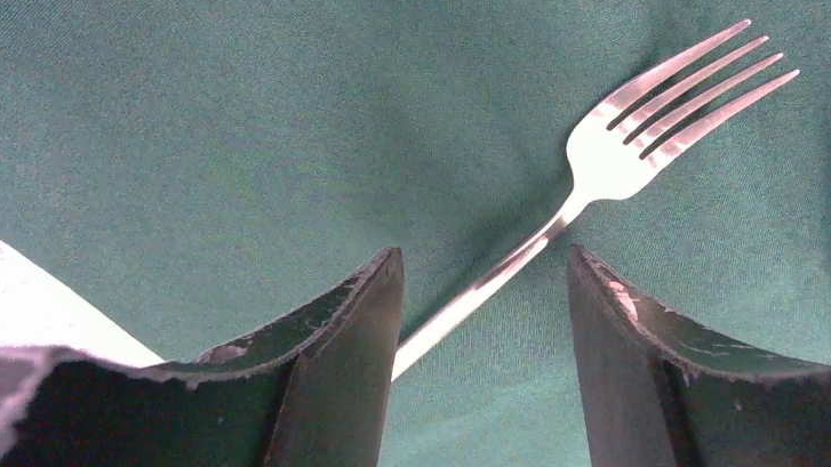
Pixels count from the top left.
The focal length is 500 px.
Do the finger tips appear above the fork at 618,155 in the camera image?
No.

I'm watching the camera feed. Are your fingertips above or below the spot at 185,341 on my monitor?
Above.

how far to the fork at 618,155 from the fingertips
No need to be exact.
~5 cm.

